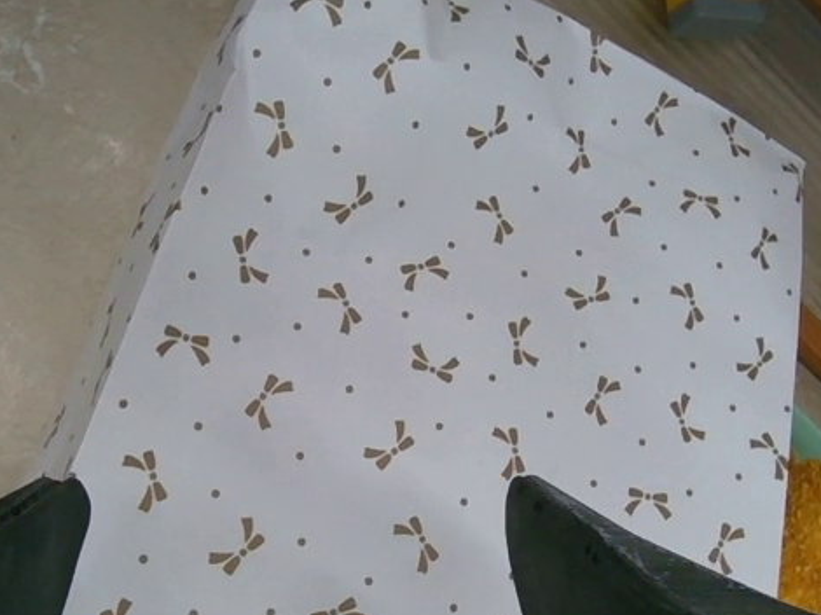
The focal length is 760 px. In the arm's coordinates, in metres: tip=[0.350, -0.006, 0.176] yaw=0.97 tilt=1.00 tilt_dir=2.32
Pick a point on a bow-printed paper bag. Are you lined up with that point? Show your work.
Bow-printed paper bag: at (455, 296)
Going straight down, the gripper lands at: (211, 478)
Gap right in the picture ≈ 0.084 m
Gap up in the picture ≈ 0.063 m
Picture right, in the arm's axes = (cos(yaw), sin(yaw)) = (cos(0.97), sin(0.97)) = (0.565, 0.825)
Picture up, in the arm's axes = (-sin(yaw), cos(yaw)) = (-0.825, 0.565)
Move = gap right × picture right + gap up × picture up = 0.084 × (0.565, 0.825) + 0.063 × (-0.825, 0.565) = (-0.005, 0.105) m
Goal = tip + move = (0.350, -0.006) + (-0.005, 0.105) = (0.345, 0.099) m
Distance to move = √((-0.005)² + 0.105²) = 0.105 m
Lined up (within 0.02 m)? 0.105 ≥ 0.02, so no
